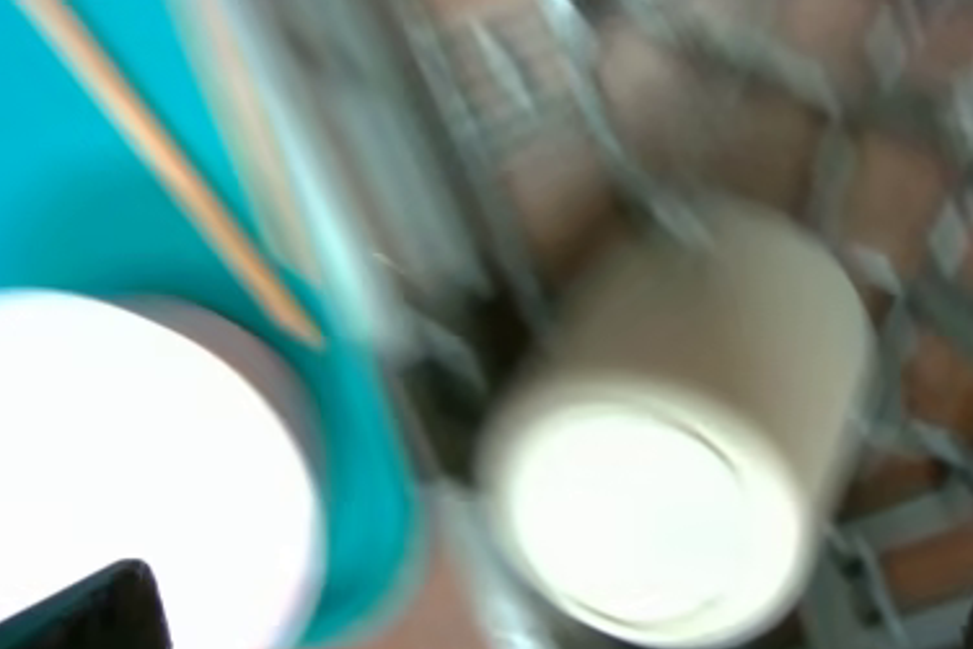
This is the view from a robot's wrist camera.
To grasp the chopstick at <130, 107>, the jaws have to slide left.
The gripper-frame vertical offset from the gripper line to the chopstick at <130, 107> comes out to 2 cm up.
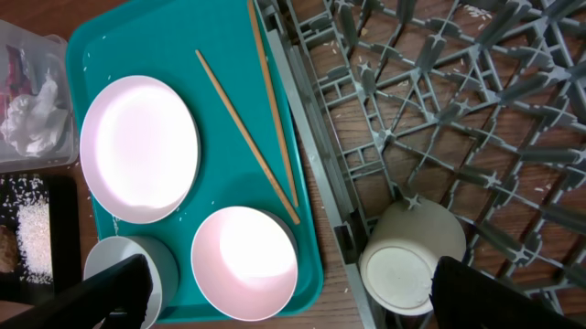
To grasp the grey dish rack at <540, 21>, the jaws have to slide right.
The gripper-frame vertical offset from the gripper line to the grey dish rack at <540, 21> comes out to 8 cm up.
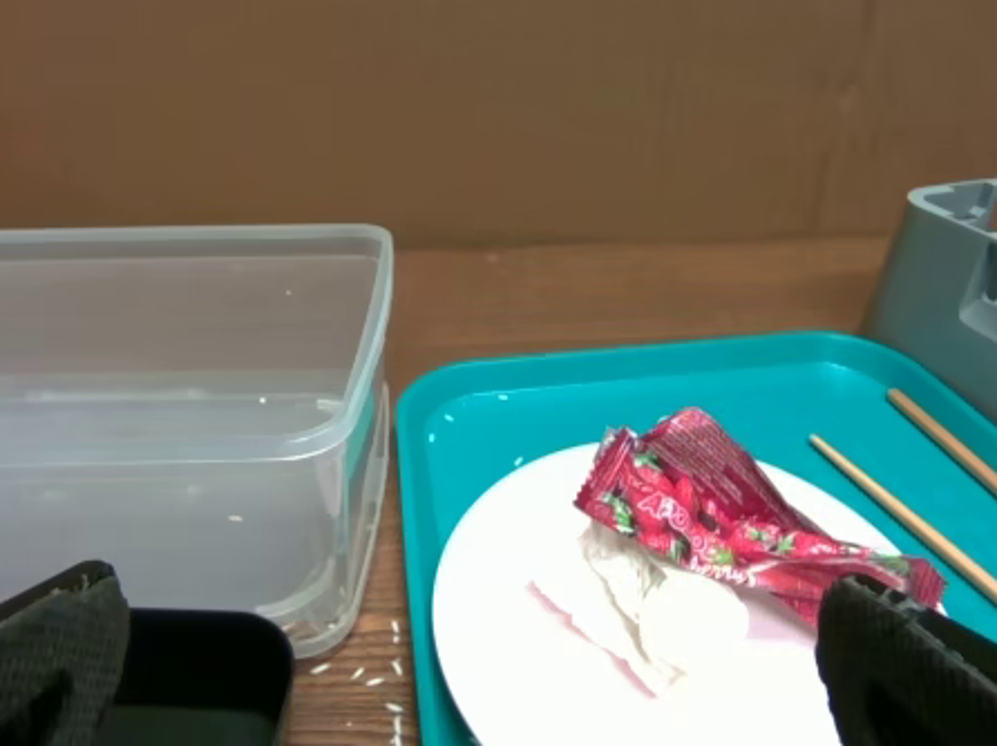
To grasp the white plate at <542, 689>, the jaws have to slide right.
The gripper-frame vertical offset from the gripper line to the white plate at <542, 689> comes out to 15 cm down.
